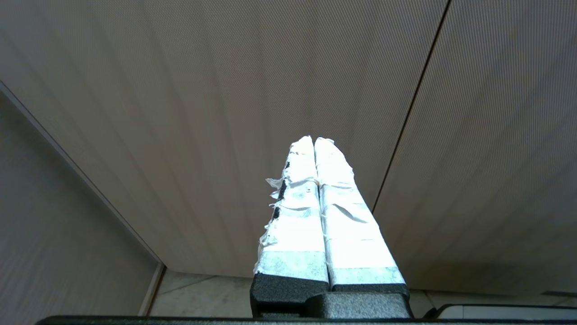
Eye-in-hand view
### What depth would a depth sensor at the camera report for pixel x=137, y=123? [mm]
around 334 mm

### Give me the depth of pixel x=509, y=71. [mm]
around 250 mm

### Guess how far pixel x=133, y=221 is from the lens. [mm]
around 526 mm

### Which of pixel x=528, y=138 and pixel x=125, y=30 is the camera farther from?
pixel x=528, y=138

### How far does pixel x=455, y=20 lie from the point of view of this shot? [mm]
around 221 mm

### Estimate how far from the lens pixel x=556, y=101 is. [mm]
around 272 mm

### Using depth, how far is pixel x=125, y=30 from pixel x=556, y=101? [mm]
around 392 mm

